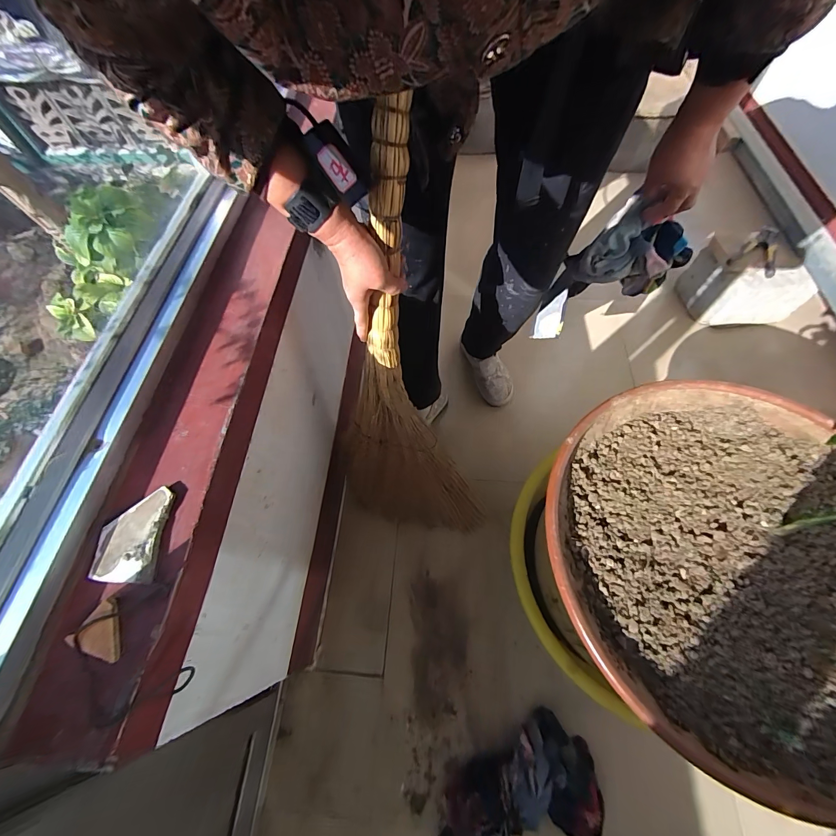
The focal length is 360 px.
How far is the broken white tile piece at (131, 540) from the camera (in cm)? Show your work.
Edges: (164, 485), (137, 584)
Actual size ≈ 9.5 cm
Apparent size = √((164 − 137)² + (584 − 485)²) = 103 px
Distance from the camera = focal length × actual size ÷ apparent size = 360 × 9.5 ÷ 103 = 33.2 cm
